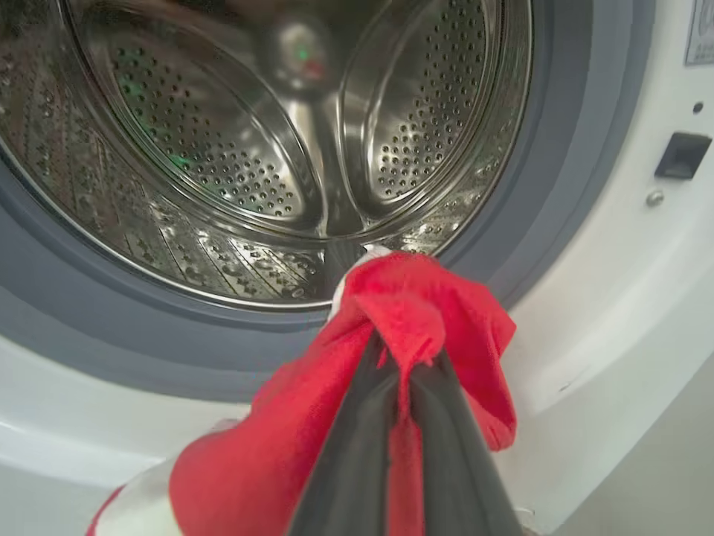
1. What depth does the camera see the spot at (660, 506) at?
0.448 m.
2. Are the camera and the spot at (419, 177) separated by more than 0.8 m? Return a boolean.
False
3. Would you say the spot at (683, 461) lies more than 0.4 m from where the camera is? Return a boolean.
True
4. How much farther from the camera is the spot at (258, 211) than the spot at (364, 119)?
0.073 m.
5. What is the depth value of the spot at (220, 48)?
0.426 m.
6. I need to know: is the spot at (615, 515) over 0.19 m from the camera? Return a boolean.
True
